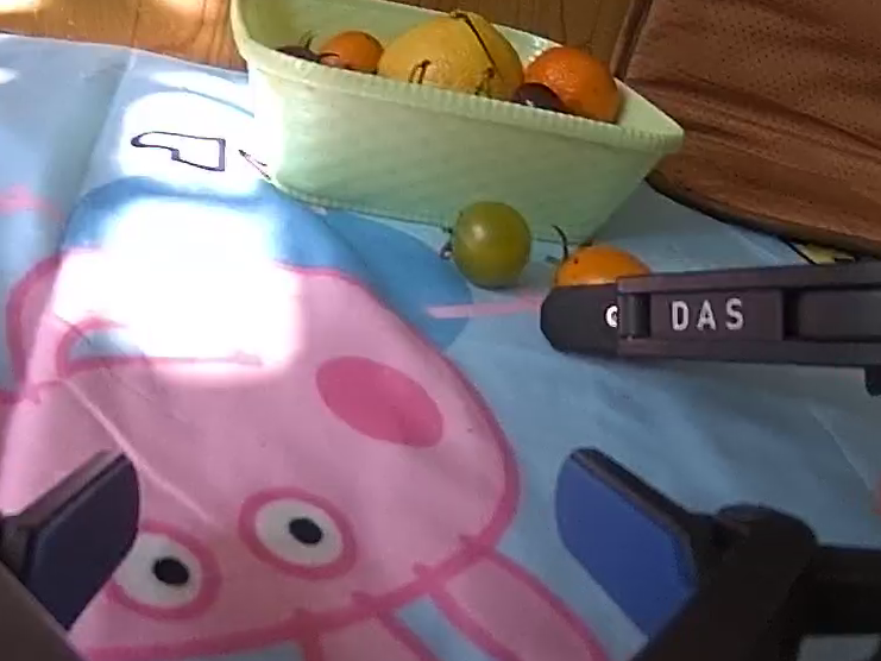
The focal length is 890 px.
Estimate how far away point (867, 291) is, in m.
0.162
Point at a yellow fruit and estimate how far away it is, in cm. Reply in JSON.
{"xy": [455, 52], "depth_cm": 37.0}
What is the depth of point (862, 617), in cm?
8.0
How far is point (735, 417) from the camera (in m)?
0.254
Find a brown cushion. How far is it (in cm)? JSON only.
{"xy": [838, 36], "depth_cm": 51.9}
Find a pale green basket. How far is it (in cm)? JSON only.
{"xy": [337, 138], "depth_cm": 30.3}
